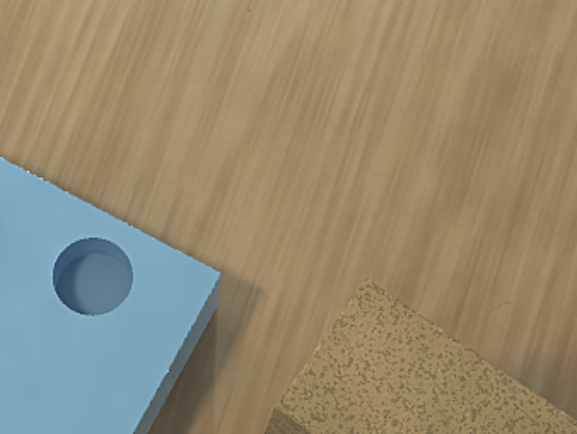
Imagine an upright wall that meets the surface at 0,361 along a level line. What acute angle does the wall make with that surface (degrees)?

90

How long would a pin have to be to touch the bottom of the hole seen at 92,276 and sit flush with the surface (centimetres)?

2.5

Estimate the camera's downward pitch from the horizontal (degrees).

73

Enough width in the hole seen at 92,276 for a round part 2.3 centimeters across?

Yes.

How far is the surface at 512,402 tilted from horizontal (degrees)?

0

